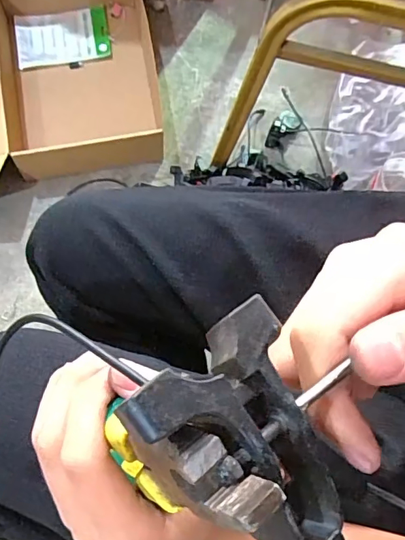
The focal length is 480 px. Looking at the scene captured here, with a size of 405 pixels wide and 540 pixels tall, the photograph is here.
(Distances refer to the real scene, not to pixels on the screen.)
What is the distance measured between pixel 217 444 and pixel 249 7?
44.62 inches

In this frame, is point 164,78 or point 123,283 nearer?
point 123,283

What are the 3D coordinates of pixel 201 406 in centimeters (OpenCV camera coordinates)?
(0.0, 3.3, 11.4)

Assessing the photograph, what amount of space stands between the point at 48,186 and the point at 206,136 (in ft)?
1.026

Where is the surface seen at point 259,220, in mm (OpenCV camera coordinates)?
(48, -40, 427)

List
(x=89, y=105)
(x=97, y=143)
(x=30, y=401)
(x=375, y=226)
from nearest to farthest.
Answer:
(x=30, y=401), (x=375, y=226), (x=97, y=143), (x=89, y=105)

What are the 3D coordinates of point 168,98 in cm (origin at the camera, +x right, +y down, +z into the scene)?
(-6.8, -32.3, 97.3)

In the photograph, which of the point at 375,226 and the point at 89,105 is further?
the point at 89,105

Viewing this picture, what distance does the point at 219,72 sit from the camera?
3.297 ft

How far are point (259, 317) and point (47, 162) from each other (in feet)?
2.611

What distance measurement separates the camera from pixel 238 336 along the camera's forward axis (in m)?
0.124

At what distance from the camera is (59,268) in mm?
455

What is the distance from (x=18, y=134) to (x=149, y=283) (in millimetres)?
542

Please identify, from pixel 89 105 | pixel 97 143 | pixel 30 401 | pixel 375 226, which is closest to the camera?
pixel 30 401

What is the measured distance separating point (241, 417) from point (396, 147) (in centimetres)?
93.4

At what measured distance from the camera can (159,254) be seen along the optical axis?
1.421ft

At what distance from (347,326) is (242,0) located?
1100 mm

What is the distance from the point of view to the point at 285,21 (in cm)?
57.8

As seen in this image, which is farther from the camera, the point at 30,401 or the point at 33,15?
the point at 33,15

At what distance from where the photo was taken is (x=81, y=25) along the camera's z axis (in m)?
1.021

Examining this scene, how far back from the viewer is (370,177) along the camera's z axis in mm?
918

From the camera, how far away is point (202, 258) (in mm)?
426

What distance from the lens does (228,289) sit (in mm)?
416
